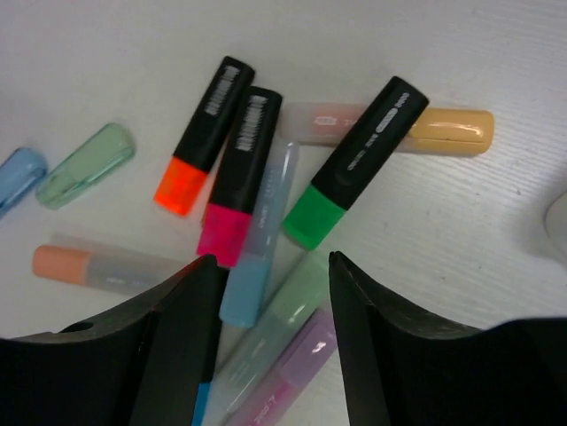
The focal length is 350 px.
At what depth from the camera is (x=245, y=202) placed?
20.0 cm

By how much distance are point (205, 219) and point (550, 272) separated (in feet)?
0.643

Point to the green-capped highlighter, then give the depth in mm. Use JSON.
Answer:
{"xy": [354, 163], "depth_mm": 190}

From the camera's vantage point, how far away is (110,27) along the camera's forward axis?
9.82 inches

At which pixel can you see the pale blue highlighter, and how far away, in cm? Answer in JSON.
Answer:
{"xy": [261, 240], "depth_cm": 21.1}

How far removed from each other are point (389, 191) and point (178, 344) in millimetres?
156

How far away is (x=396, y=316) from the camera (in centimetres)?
7.9

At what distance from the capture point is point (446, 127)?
188 mm

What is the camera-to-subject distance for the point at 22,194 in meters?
0.261

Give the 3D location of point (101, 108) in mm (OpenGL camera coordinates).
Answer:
(-133, 77, -251)

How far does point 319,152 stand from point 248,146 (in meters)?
0.046

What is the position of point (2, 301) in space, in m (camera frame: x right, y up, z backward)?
(-0.219, -0.066, -0.268)

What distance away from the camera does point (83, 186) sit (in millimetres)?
246

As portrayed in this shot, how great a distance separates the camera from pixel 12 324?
26.6cm

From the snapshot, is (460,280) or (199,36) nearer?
(460,280)

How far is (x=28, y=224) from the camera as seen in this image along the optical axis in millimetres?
264

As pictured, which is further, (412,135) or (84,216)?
(84,216)

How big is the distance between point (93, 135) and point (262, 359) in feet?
0.620

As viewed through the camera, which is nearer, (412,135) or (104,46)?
(412,135)
